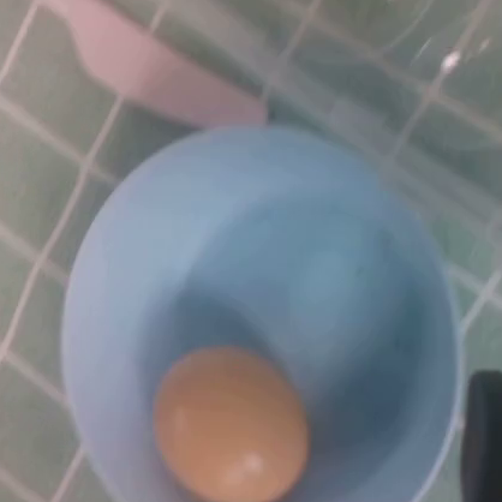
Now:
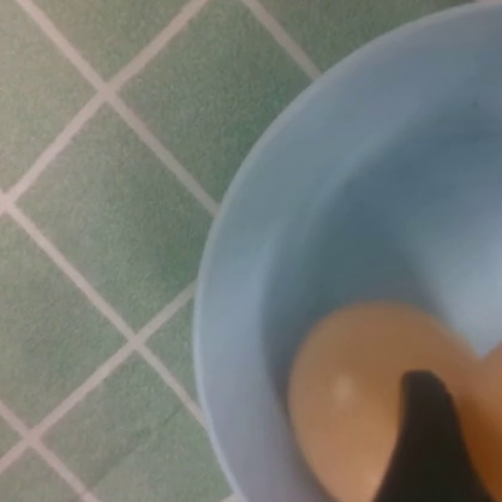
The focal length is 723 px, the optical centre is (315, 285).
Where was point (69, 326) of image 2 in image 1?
[60, 400]
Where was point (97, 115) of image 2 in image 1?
[46, 256]
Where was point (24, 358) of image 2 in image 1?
[40, 430]
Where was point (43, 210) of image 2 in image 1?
[29, 326]
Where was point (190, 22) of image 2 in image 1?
[83, 182]
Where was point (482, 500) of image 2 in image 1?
on the gripper
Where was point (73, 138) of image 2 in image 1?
[36, 275]
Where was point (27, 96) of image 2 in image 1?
[5, 257]
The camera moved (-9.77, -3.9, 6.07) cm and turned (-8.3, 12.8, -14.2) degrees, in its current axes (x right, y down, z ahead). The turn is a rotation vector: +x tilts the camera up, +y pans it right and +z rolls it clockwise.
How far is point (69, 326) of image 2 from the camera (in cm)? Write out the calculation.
Same point in image 1: (60, 400)
Lens distortion: small
Corrected for the turn = (60, 400) rotated by (8.3, -12.8, 14.2) degrees = (-147, 208)
Parallax in x = -147 - 69 = -216 px
Pixels from centre = -147 - 315 = -462 px
Depth = (focal length * move right - pixels from centre * move ahead) / parallax = (723 * (-9.77) - (-462) * 6.07) / (-216) = (-7063.71 - (-2804.34)) / (-216) = -4259.37 / (-216) = 19.7 cm
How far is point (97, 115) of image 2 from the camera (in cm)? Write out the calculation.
Same point in image 1: (46, 256)
Lens distortion: small
Corrected for the turn = (46, 256) rotated by (8.3, -12.8, 14.2) degrees = (-134, 43)
Parallax in x = -134 - 97 = -231 px
Pixels from centre = -134 - 315 = -449 px
Depth = (focal length * move right - pixels from centre * move ahead) / parallax = (723 * (-9.77) - (-449) * 6.07) / (-231) = (-7063.71 - (-2725.43)) / (-231) = -4338.28 / (-231) = 18.8 cm
